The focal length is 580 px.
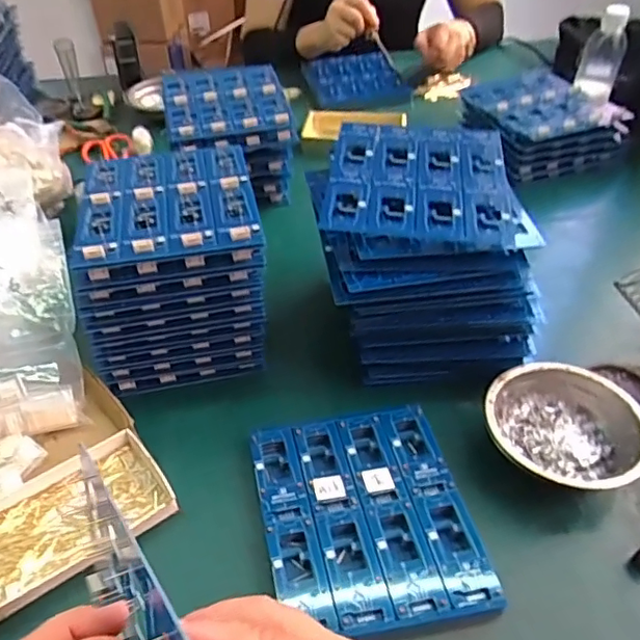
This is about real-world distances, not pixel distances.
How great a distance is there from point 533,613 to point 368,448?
0.574 feet

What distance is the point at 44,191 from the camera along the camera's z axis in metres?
0.691

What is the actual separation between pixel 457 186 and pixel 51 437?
0.438 metres

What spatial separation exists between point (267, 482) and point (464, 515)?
161 mm

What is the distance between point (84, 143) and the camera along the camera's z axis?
3.008 ft

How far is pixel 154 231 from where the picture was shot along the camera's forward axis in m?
0.503

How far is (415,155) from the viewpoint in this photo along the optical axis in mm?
581

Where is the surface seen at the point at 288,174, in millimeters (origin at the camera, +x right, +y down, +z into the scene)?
(-45, -191, 781)

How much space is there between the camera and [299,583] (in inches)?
16.41

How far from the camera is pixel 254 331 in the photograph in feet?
1.837

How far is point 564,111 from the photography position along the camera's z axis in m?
0.838

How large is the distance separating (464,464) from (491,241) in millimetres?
192

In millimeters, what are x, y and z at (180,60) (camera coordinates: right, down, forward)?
(-480, -872, 2000)

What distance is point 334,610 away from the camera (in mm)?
401

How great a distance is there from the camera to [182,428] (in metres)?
0.559

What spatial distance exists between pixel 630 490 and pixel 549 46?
93.9 cm

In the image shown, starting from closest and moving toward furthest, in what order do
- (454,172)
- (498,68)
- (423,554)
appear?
(423,554), (454,172), (498,68)

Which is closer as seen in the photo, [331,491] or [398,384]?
[331,491]

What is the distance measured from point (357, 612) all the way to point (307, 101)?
2.904 ft

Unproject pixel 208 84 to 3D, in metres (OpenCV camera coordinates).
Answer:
(-0.157, -0.322, 0.816)

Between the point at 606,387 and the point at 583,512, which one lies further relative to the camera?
the point at 606,387

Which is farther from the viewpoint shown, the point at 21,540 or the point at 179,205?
the point at 179,205

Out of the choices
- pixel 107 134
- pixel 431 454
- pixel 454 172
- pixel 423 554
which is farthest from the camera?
pixel 107 134
